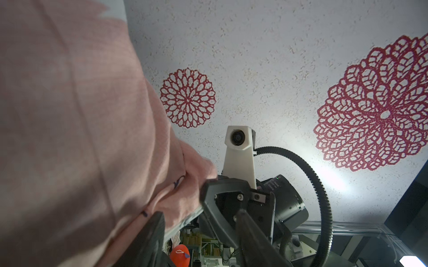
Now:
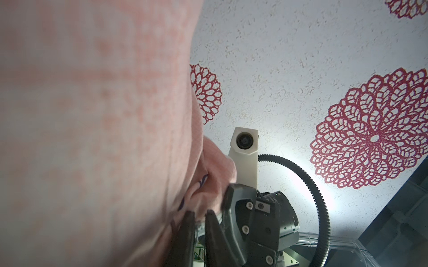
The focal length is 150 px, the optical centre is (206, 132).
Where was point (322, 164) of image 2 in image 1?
[330, 149]
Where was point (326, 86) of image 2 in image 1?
[321, 68]
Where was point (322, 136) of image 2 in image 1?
[325, 120]
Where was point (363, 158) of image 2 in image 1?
[375, 137]
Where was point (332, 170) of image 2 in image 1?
[341, 154]
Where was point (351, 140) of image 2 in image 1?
[359, 120]
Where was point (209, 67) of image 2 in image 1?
[199, 69]
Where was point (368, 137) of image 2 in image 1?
[377, 115]
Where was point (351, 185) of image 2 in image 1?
[366, 167]
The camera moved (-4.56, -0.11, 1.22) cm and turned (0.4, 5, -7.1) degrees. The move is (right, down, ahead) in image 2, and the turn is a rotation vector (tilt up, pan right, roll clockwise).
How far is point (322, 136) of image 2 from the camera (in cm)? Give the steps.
Match in image 1: (325, 120)
Lens distortion: small
Without the rotation = (325, 120) rotated by (-0.4, -5, 7.1) degrees = (305, 135)
Parallax in x = 305 − 322 = -17 px
Pixels from centre = 305 − 206 = 99 px
Depth = (focal length × move right − pixels from centre × move ahead) / parallax = (150 × (-4.56) − 99 × 1.22) / (-17) = (-684 − 120.78) / (-17) = -804.78 / (-17) = 47.3 cm
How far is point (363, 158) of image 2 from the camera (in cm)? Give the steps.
Match in image 1: (375, 137)
Lens distortion: small
Without the rotation = (375, 137) rotated by (-0.4, -5, 7.1) degrees = (346, 156)
Parallax in x = 346 − 363 = -17 px
Pixels from centre = 346 − 206 = 140 px
Depth = (focal length × move right − pixels from centre × move ahead) / parallax = (150 × (-4.56) − 140 × 1.22) / (-17) = (-684 − 170.8) / (-17) = -854.8 / (-17) = 50.3 cm
